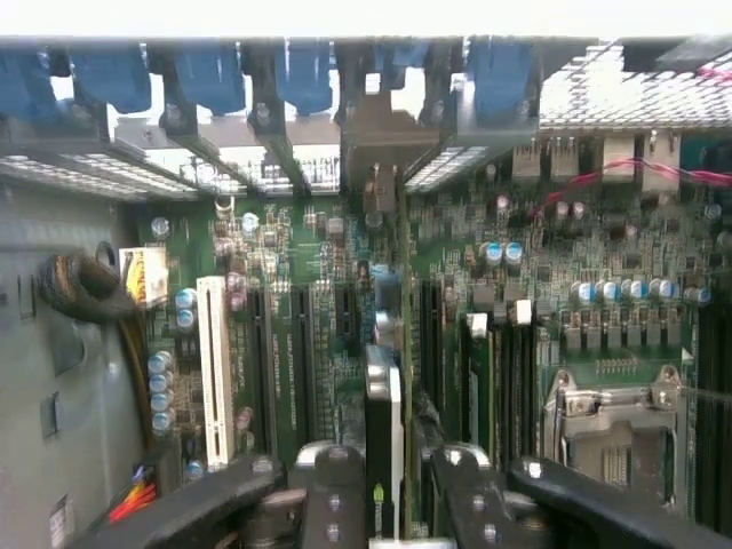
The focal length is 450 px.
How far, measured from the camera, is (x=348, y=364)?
218 millimetres

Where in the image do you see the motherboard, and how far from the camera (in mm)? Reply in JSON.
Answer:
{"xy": [286, 309], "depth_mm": 215}

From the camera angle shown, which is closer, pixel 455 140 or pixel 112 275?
pixel 455 140

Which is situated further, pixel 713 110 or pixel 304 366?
pixel 304 366

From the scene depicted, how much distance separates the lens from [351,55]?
10.0cm

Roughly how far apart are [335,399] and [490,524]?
0.145 meters

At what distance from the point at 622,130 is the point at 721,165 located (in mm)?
80

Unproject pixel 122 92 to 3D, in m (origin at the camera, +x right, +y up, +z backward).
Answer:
(-0.050, 0.039, -0.093)

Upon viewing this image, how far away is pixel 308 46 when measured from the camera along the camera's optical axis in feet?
0.293

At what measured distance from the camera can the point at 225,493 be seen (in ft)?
0.290

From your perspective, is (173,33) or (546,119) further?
(546,119)

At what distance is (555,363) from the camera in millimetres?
223

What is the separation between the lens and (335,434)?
22.0cm

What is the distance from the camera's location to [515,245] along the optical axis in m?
0.211

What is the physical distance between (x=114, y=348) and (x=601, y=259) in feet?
0.761

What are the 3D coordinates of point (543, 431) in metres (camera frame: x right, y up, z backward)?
(0.089, -0.076, -0.224)

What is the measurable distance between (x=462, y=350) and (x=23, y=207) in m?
0.184

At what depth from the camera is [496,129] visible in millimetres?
107
